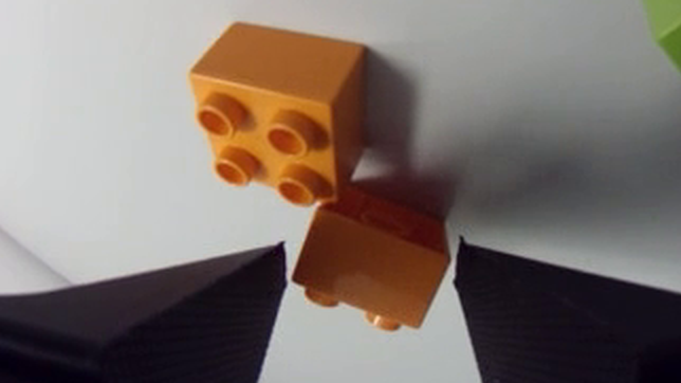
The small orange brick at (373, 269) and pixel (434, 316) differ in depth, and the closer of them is the small orange brick at (373, 269).
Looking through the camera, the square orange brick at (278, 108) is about 0.09 meters away.
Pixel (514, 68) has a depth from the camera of 0.08 meters.
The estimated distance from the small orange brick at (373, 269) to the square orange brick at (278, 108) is 0.06 meters.
